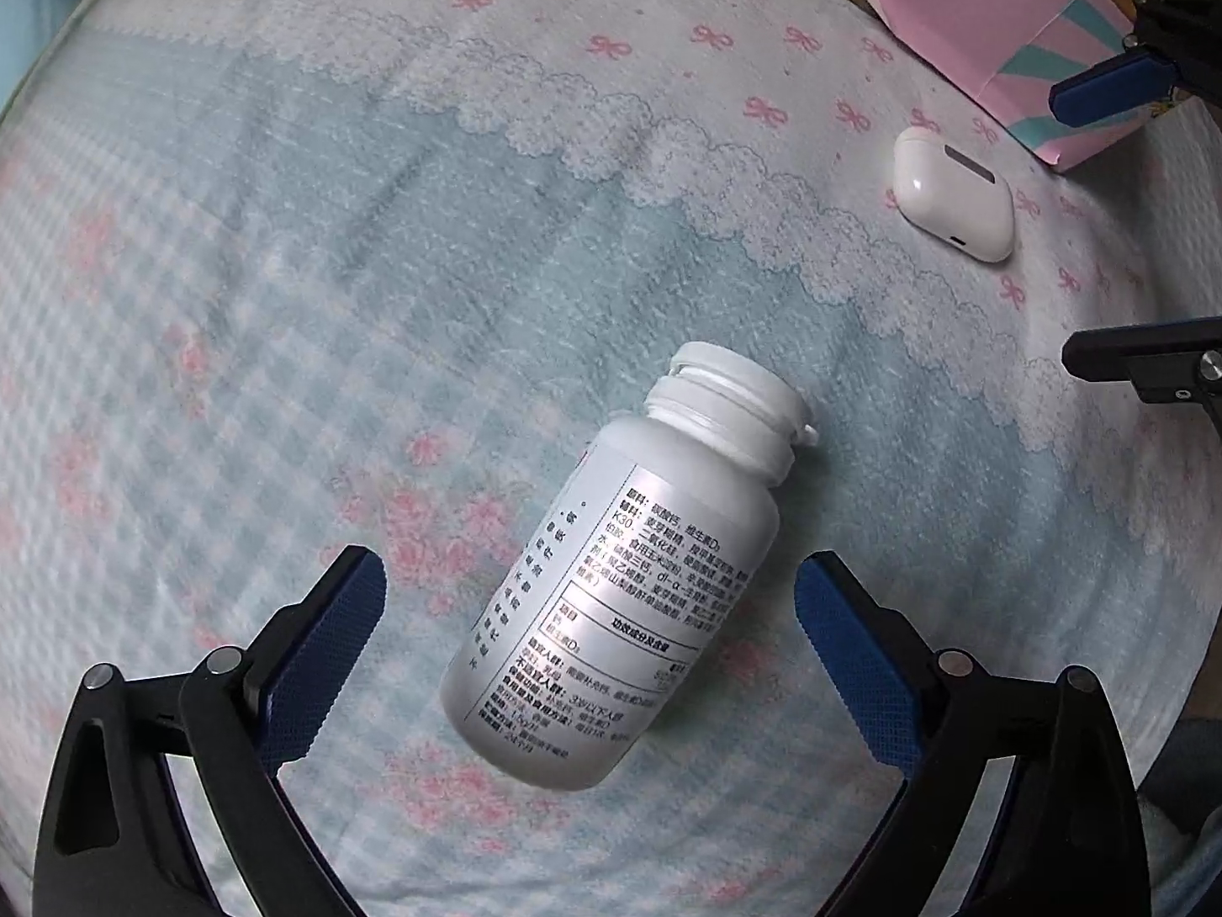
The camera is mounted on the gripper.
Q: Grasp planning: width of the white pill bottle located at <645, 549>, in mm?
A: ~45 mm.
